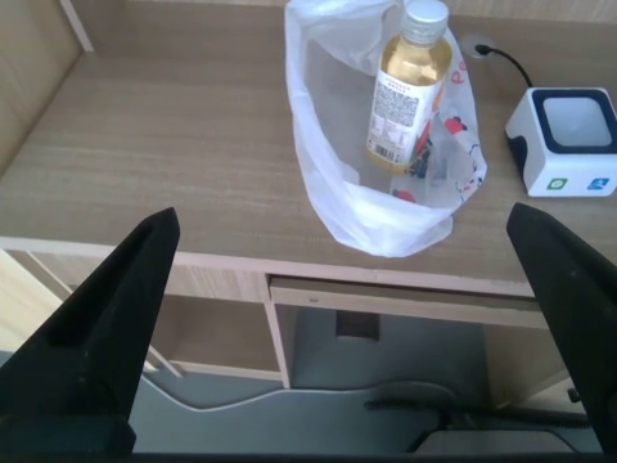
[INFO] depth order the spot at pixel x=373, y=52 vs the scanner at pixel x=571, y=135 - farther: spot at pixel x=373, y=52
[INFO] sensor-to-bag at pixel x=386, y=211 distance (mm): 372
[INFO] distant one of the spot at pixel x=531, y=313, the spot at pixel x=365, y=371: spot at pixel x=365, y=371
